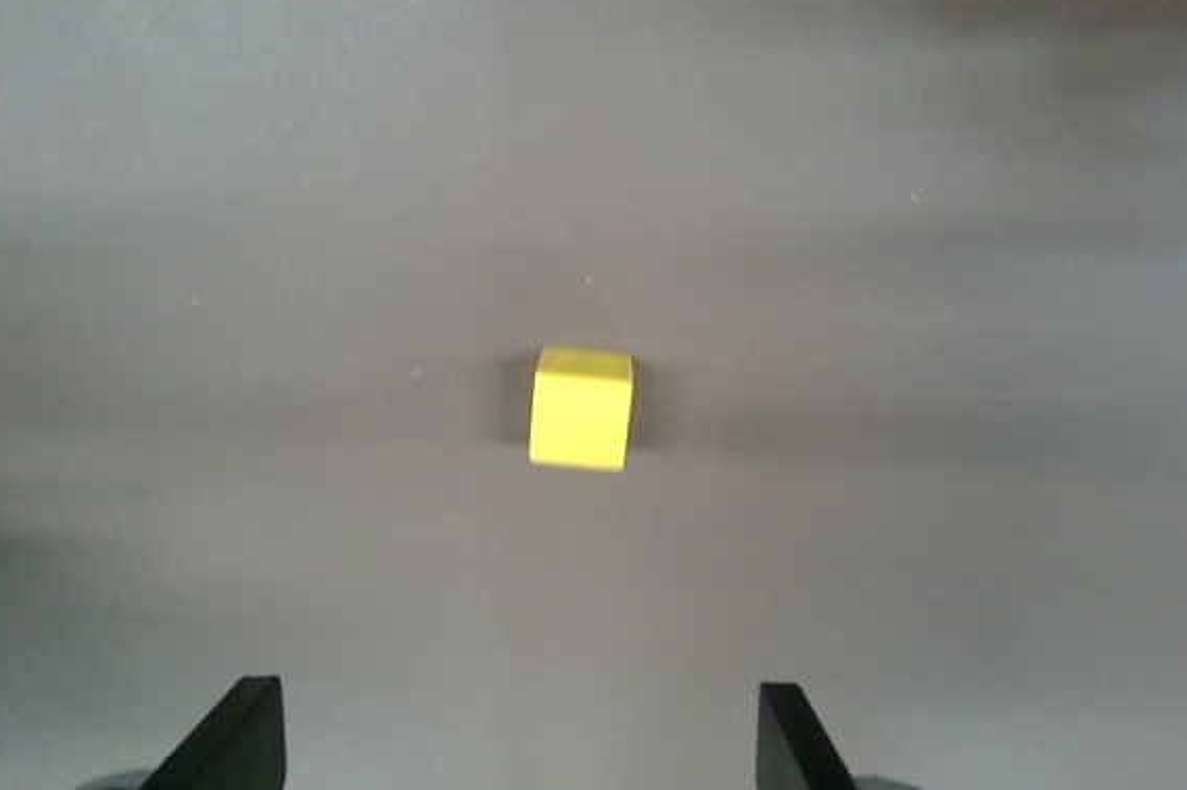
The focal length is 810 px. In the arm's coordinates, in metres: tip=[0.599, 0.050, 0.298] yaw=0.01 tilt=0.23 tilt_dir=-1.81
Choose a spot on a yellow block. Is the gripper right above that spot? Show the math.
Yellow block: pixel (582, 408)
Spot straight below the gripper: (587, 334)
Error right in the picture ≈ -0.001 m
Error up in the picture ≈ -0.027 m
Picture right, in the arm's axes = (cos(yaw), sin(yaw)) = (cos(0.01), sin(0.01)) = (1.000, 0.010)
Picture up, in the arm's axes = (-sin(yaw), cos(yaw)) = (-0.010, 1.000)
Move = error right × picture right + error up × picture up = -0.001 × (1.000, 0.010) + (-0.027) × (-0.010, 1.000) = (-0.001, -0.027) m
Goal = tip + move = (0.599, 0.050) + (-0.001, -0.027) = (0.598, 0.023) m
Distance to move = √((-0.001)² + (-0.027)²) = 0.027 m
Lined up (within 0.02 m)? 0.027 ≥ 0.02, so no
